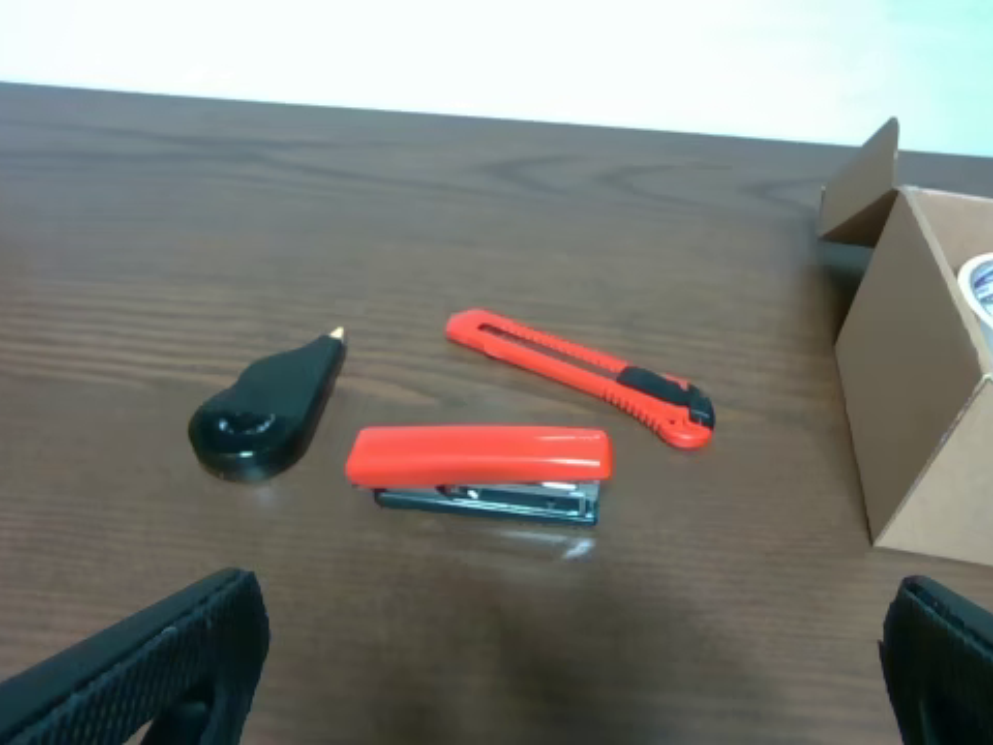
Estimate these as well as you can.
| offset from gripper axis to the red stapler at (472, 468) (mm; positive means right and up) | (-38, -73) |
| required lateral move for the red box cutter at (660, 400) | right |
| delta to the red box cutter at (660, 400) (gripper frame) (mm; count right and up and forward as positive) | (42, -79, 211) |
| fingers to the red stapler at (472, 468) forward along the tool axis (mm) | 143 |
